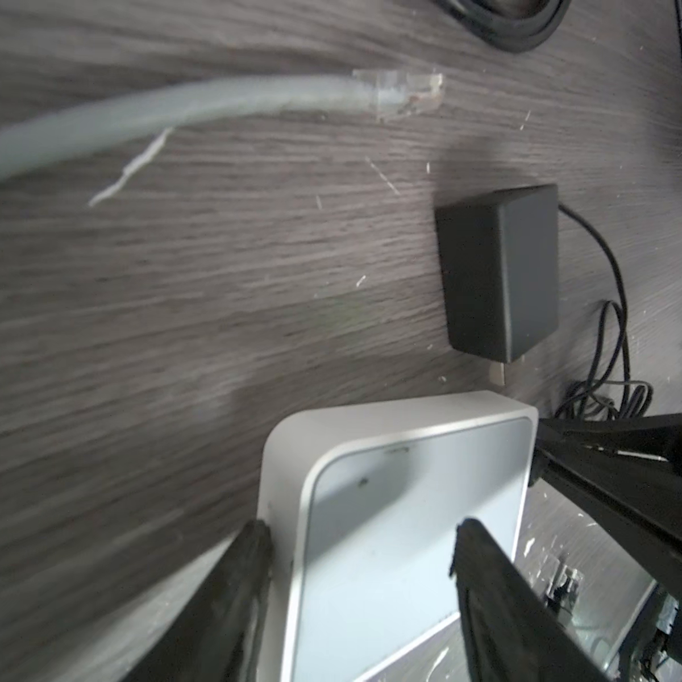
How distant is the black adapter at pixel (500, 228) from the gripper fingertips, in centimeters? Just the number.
9.0
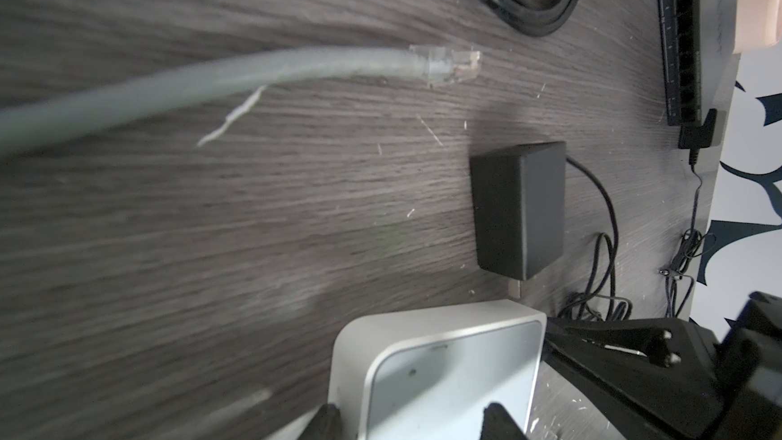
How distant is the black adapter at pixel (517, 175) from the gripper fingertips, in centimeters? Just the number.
8.9
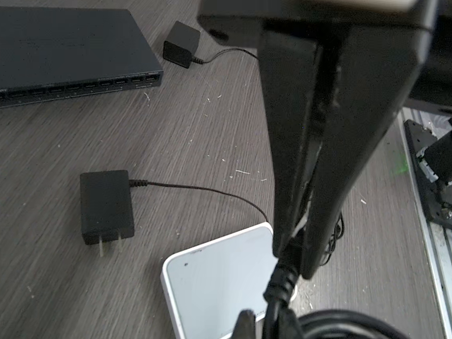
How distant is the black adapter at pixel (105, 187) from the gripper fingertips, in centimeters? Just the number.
18.0
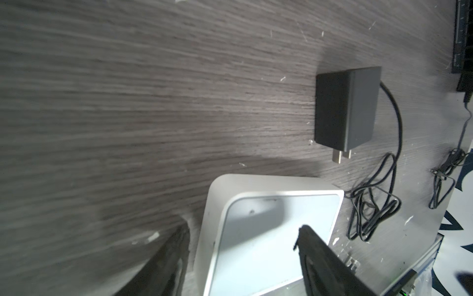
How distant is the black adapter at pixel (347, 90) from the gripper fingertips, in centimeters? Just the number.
10.4
